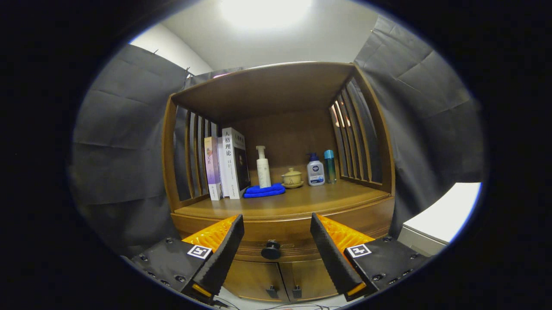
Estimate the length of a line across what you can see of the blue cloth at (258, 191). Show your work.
Real size ≈ 13.2 cm
Endpoints: (244, 193), (284, 188)
Size in pixels = √((284 - 244)² + (193 - 188)²) = 40 px
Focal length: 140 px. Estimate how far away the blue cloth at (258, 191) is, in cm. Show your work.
Depth = focal length × real size / size in pixels = 140 × 13.2 / 40 = 46.2 cm
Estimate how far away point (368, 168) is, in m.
0.345
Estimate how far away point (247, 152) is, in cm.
61.9
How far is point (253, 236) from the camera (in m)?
0.240
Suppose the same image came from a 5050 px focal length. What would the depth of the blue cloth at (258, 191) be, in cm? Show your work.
Depth = focal length × real size / size in pixels = 5050 × 13.2 / 40 = 1666.5 cm
